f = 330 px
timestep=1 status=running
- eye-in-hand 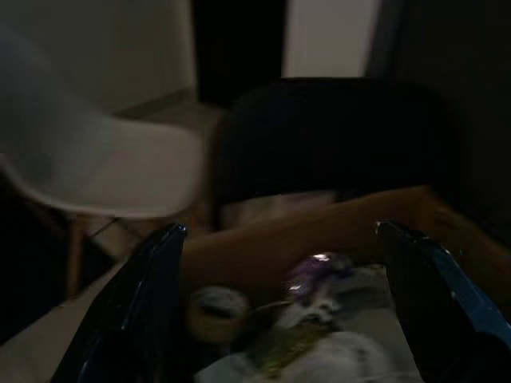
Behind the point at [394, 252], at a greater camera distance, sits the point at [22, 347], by 739 millimeters.
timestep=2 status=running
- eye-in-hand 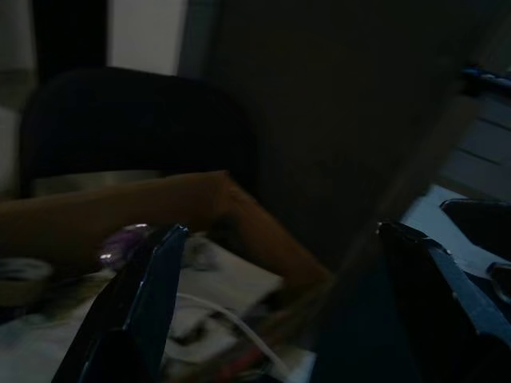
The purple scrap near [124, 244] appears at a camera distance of 465 millimeters.
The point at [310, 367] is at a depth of 876 millimeters.
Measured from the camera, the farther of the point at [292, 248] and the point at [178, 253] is the point at [292, 248].
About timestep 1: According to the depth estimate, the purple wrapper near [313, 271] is 458 millimeters from the camera.
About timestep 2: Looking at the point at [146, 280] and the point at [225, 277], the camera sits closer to the point at [146, 280].
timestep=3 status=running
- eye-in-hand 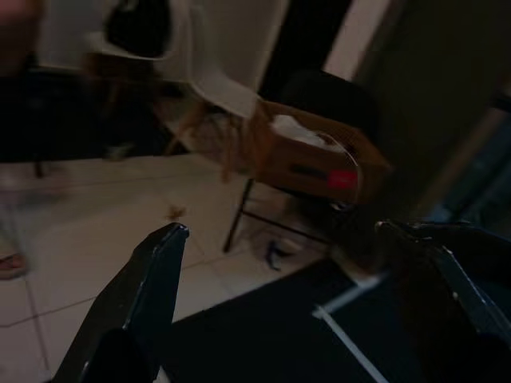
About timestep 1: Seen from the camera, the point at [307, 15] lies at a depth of 516 millimeters.
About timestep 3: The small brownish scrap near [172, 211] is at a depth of 1314 millimeters.
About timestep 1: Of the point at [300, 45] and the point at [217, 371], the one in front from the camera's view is the point at [217, 371].
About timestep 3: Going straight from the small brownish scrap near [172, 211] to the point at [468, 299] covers 1306 millimeters.
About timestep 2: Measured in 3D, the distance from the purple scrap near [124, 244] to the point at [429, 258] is 455 millimeters.
